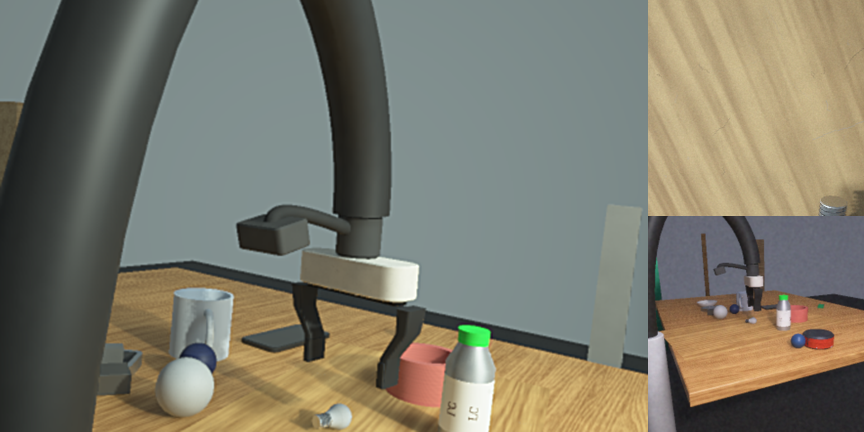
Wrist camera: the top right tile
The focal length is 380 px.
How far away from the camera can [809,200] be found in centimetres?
19.4

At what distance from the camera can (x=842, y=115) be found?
0.182 m

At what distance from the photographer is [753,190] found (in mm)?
198

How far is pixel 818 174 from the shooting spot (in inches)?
7.48

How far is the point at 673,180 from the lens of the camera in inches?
8.03
